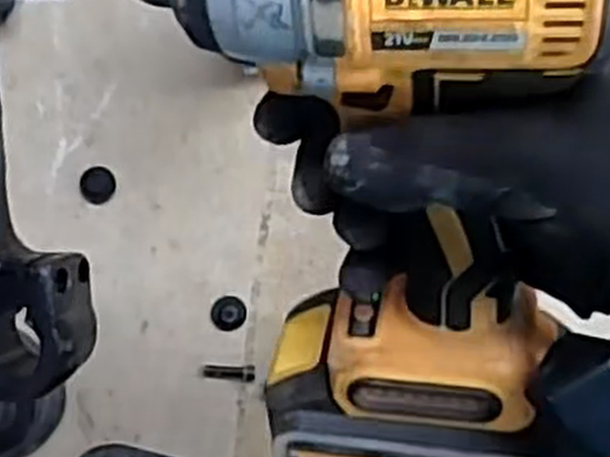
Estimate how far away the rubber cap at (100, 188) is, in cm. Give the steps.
Opposite edges: (97, 166), (97, 205)
True span ~ 2.7 cm
Apparent span = 205 - 166 = 39 px
Focal length ~ 940 px
Distance = focal length * true span / apparent span = 940 * 2.7 / 39 = 65.1 cm
